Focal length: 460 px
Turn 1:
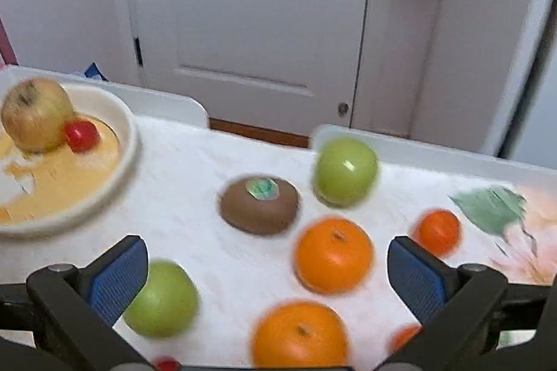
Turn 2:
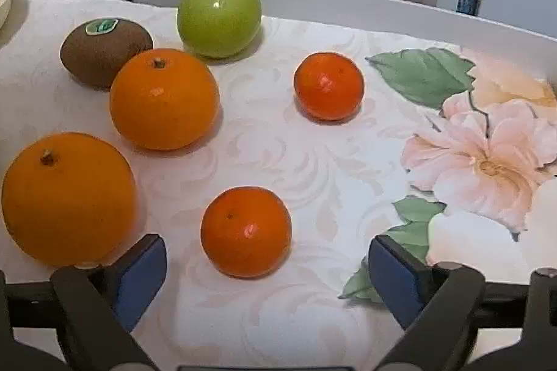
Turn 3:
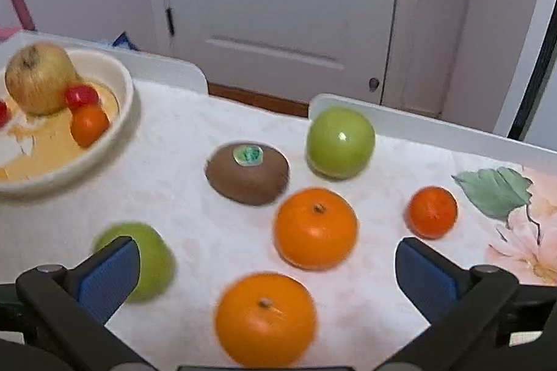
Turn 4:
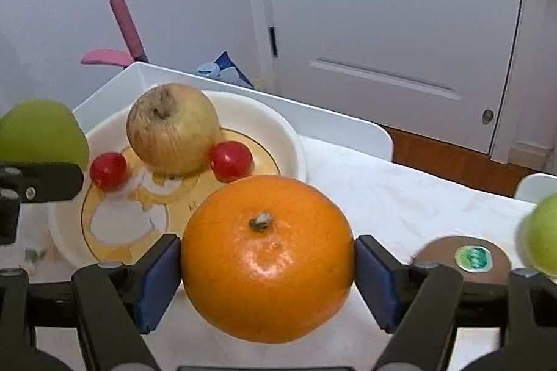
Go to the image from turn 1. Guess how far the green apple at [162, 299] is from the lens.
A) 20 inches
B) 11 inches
B) 11 inches

